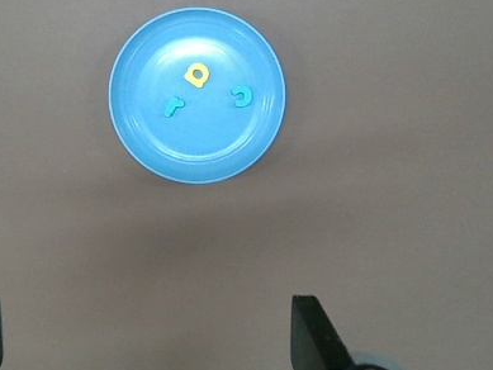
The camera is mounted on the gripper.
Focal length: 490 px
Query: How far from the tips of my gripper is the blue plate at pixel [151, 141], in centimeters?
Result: 41.0 cm
